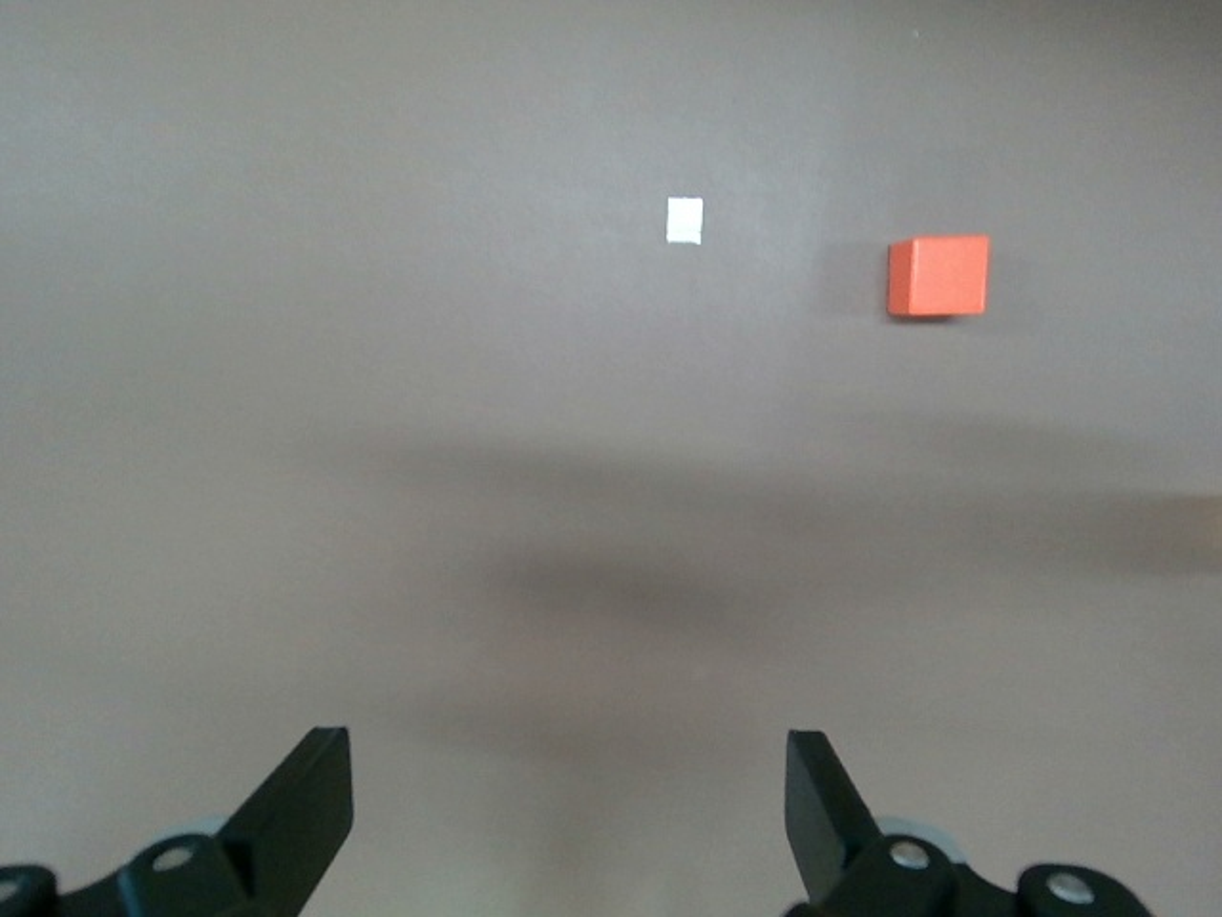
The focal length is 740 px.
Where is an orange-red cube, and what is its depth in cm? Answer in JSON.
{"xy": [940, 272], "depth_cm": 47.9}
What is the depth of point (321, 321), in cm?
55.1
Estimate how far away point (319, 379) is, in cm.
56.1
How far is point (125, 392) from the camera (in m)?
0.570
